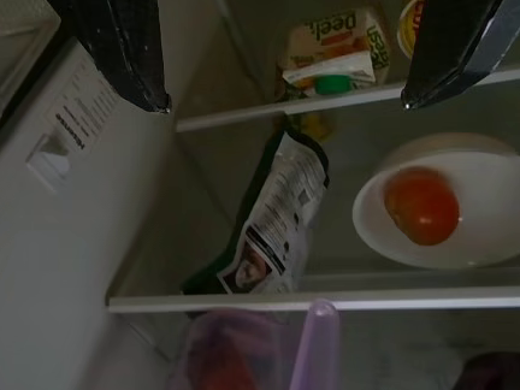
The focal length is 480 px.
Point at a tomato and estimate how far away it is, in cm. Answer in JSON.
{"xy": [420, 200], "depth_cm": 41.1}
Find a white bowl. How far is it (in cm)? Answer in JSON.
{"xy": [512, 200], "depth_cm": 40.9}
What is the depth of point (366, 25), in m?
0.436
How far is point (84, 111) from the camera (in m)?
0.359
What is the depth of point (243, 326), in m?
0.304
